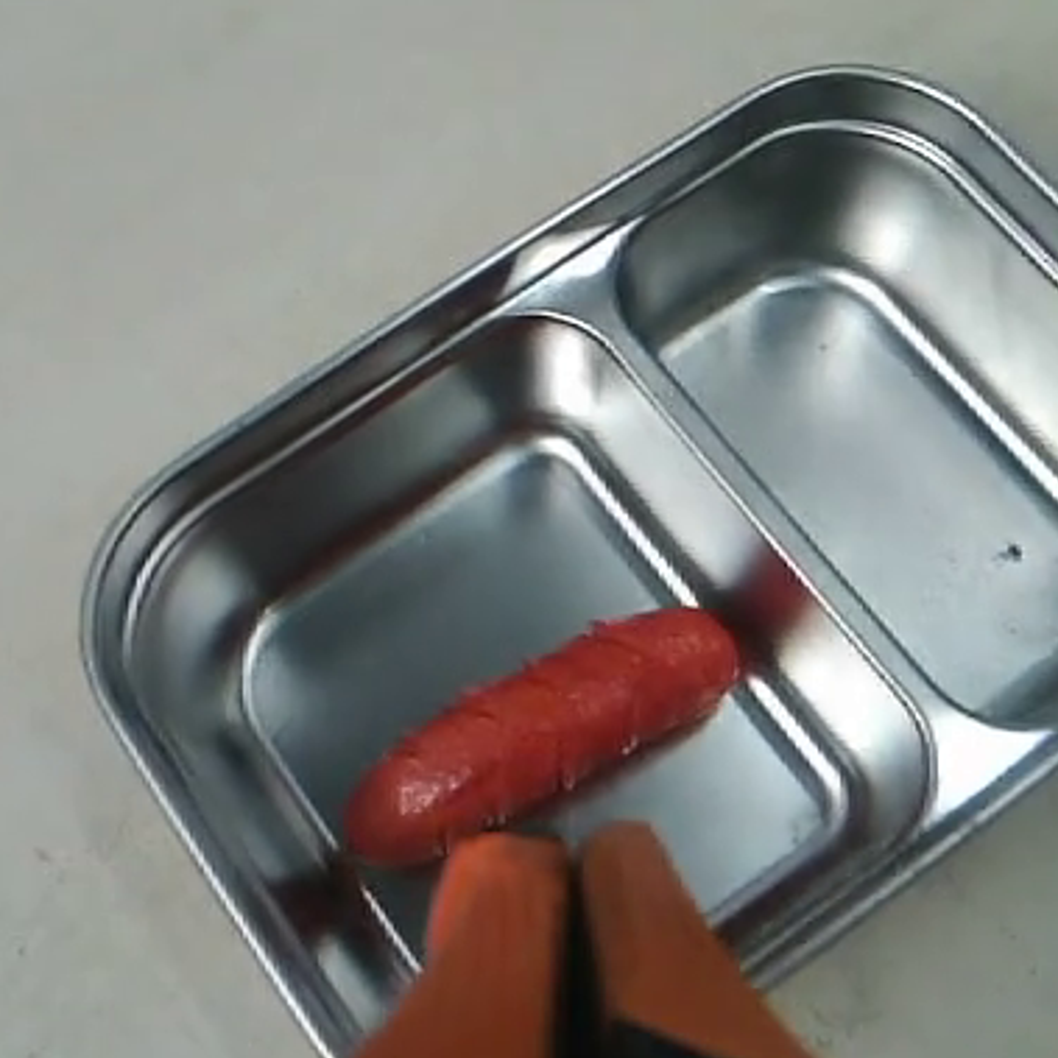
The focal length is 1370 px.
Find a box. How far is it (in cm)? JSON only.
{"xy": [157, 559], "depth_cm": 27.9}
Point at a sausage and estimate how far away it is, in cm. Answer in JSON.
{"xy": [542, 735], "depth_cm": 29.7}
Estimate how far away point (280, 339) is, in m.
0.355
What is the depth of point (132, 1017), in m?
0.299
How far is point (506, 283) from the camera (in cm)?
29.4
